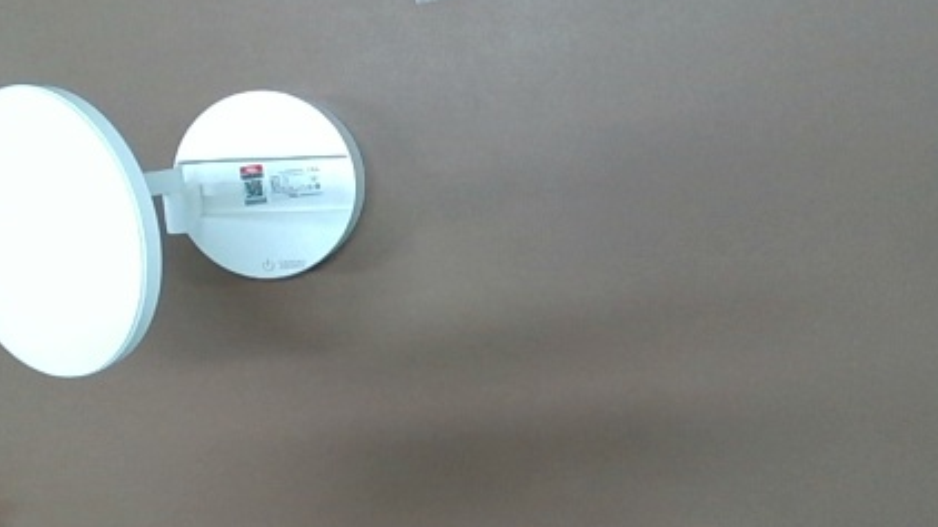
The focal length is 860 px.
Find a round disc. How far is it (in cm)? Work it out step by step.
Position in the image: (50, 219)
Edges: (15, 84), (87, 371)
Apparent size = sqrt((87 - 15)^2 + (371 - 84)^2) = 296 px
Physical size: about 11.5 cm
Distance from the camera = focal length * physical size / apparent size = 860 * 11.5 / 296 = 33.4 cm
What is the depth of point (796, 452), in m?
0.563
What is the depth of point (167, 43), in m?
0.560
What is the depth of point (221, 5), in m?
0.553
